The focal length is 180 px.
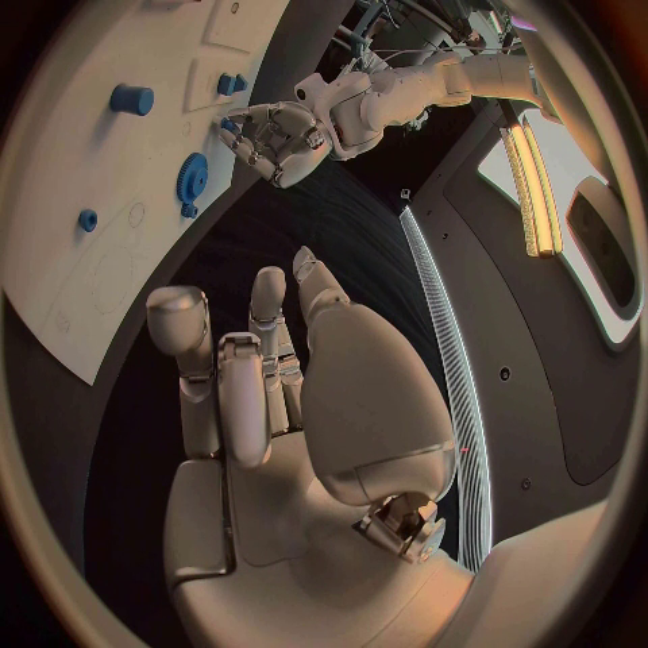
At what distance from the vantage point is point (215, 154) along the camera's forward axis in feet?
0.712

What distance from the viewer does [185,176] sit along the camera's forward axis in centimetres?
16.2

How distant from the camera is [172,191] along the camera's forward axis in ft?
0.526

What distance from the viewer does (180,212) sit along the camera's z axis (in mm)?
194

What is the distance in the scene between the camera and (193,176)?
173 millimetres
